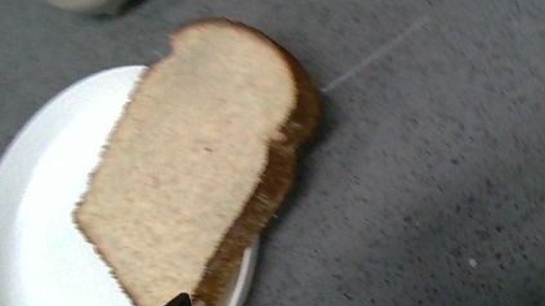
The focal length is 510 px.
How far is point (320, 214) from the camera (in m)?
0.24
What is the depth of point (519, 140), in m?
0.21
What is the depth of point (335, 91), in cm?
24.9
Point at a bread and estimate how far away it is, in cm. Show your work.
Position in the image: (191, 179)
Endpoints: (124, 290), (269, 39)
Size in the image = √((269 - 124)² + (290 - 39)²) = 290 px
Real size ≈ 13.4 cm
Distance from the camera = focal length · real size / size in the image = 510 · 13.4 / 290 = 23.6 cm
